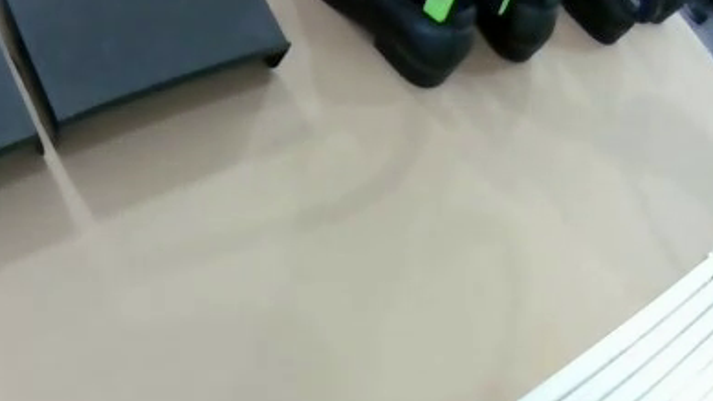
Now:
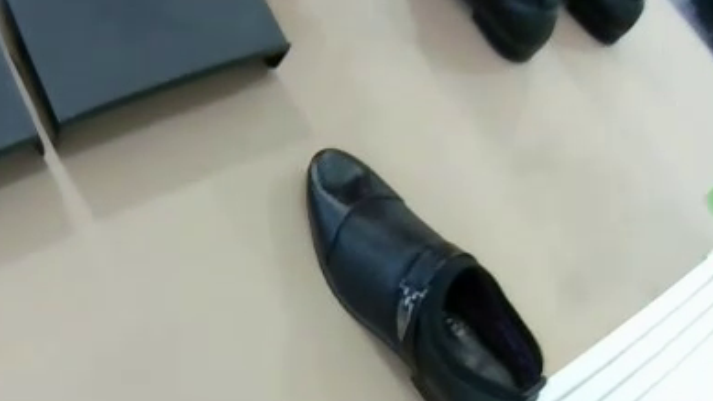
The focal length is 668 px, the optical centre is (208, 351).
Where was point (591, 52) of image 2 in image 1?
[589, 52]
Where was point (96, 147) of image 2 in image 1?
[96, 147]
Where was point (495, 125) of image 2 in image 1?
[496, 125]
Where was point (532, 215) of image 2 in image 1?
[532, 214]
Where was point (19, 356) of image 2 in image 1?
[19, 356]
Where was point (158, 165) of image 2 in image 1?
[158, 165]
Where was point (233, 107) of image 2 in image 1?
[233, 106]
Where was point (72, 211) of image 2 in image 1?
[72, 211]
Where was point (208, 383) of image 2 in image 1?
[208, 383]
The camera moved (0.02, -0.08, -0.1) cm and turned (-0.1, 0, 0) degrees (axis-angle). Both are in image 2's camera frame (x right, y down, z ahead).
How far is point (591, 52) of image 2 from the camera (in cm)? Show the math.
In image 1: (589, 52)
Lens distortion: too large to triangulate
Depth ≈ 66.8 cm
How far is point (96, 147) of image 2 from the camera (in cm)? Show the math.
In image 1: (96, 147)
Lens distortion: too large to triangulate
Depth ≈ 56.5 cm
